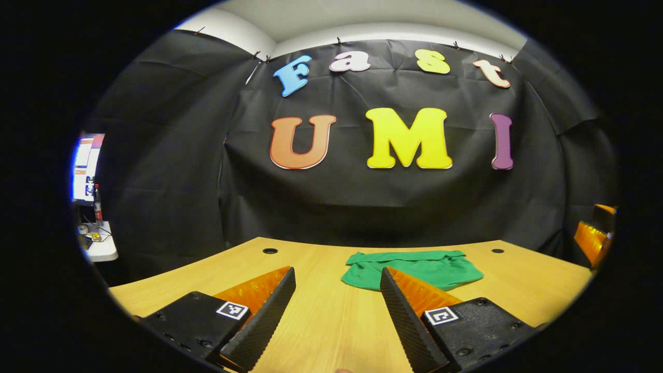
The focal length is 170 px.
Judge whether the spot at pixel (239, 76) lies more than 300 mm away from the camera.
yes

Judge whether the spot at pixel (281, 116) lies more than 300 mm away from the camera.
yes

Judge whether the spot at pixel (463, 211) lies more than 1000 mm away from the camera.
no

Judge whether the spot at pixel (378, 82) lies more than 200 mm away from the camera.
yes

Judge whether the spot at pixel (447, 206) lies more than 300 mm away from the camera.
yes

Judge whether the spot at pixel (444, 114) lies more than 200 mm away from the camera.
yes

